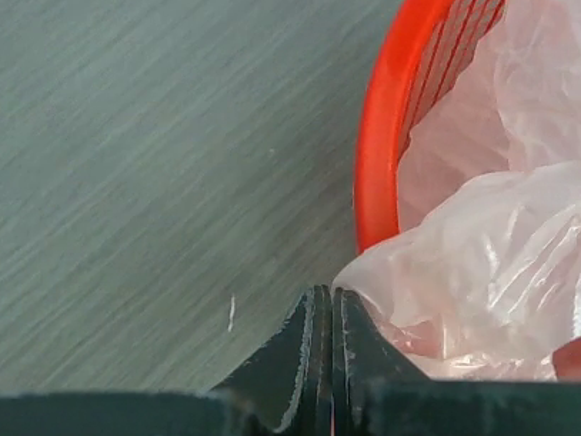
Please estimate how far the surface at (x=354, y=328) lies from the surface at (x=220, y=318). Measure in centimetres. Close to 26.8 centimeters.
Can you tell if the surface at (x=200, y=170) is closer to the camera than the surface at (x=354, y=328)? No
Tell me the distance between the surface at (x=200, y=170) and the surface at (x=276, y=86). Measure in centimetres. Just about 8.0 centimeters.
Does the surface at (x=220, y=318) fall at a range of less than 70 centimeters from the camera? Yes
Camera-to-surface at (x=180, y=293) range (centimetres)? Estimated at 36.9 centimeters.
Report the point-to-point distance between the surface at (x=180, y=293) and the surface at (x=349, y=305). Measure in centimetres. roughly 26.1 centimeters
